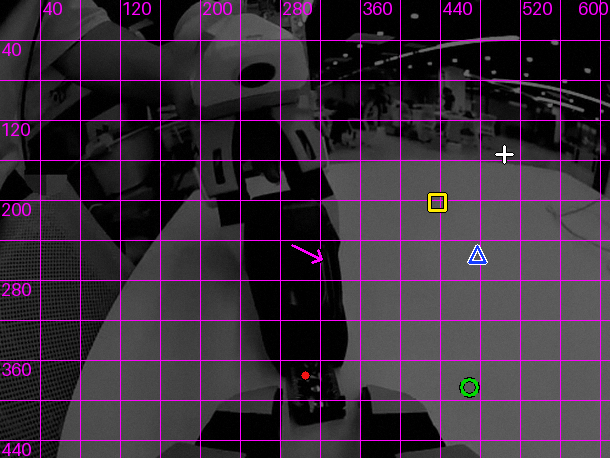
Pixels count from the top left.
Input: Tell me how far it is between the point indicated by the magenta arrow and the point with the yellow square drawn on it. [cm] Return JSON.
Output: {"result_cm": 24.8}
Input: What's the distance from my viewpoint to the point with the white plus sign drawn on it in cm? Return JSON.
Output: {"result_cm": 306.8}
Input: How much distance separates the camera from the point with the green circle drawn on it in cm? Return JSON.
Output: {"result_cm": 10.1}
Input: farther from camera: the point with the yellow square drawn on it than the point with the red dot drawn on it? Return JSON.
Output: {"result": true}
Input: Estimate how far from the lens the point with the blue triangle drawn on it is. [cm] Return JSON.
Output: {"result_cm": 20.4}
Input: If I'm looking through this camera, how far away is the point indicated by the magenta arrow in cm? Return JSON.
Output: {"result_cm": 12.7}
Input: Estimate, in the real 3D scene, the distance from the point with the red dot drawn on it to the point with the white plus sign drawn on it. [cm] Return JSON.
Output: {"result_cm": 448.6}
